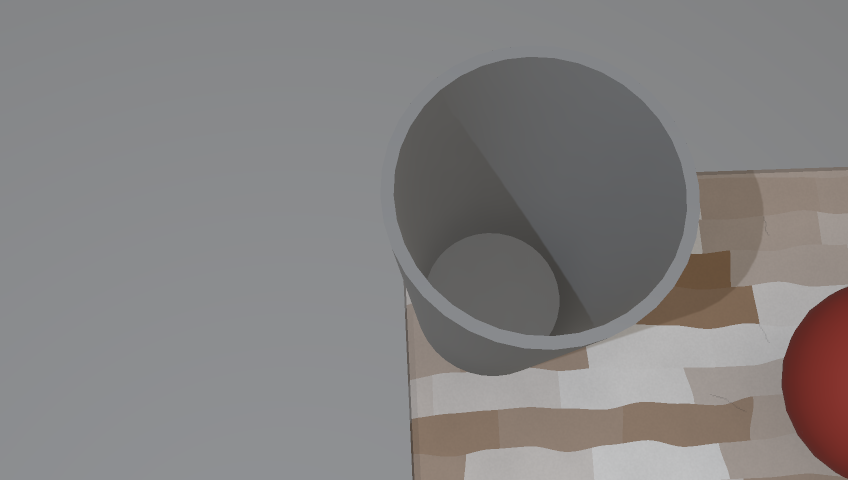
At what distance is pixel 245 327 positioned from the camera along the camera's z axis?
4.094ft

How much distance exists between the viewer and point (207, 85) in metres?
1.337

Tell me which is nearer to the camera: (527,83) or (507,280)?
(527,83)

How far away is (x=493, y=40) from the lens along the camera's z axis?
4.495ft

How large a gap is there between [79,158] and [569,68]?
3.840 feet

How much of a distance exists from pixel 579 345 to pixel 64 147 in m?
1.208

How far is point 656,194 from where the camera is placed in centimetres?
24.5

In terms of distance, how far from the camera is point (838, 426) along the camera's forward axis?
28.4 cm

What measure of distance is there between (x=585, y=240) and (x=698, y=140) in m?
1.097

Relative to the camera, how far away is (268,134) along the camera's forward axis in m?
1.320

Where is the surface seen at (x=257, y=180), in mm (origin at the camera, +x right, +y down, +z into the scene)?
(-217, -78, 1302)

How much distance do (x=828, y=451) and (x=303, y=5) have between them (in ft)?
3.885

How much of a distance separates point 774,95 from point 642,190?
120.2 cm

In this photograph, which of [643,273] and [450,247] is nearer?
[643,273]

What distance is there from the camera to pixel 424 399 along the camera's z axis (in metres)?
0.326

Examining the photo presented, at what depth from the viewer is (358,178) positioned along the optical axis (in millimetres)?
1308

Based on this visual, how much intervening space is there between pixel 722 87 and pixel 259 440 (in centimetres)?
77.2

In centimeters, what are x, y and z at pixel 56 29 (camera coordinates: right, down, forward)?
(-49.8, -28.5, 135.2)

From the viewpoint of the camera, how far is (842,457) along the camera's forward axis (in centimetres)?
28.8

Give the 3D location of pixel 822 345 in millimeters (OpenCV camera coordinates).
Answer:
(116, 31, 290)

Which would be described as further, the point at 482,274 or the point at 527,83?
the point at 482,274
